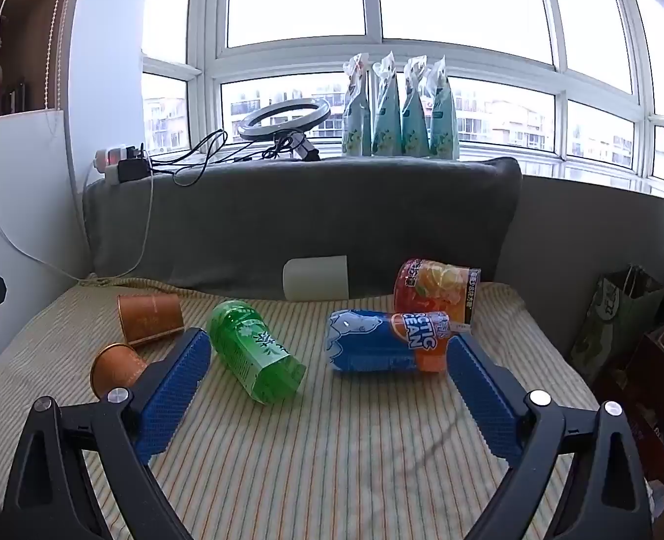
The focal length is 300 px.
- the spot at pixel (351, 257) distance to camera (cm): 47.4
- the spot at pixel (513, 168) observed depth (cm): 40.5
- the spot at pixel (321, 304) distance to camera (cm): 43.6
- nearest to cam (the spot at pixel (327, 288)|the spot at pixel (116, 135)): spot at pixel (327, 288)
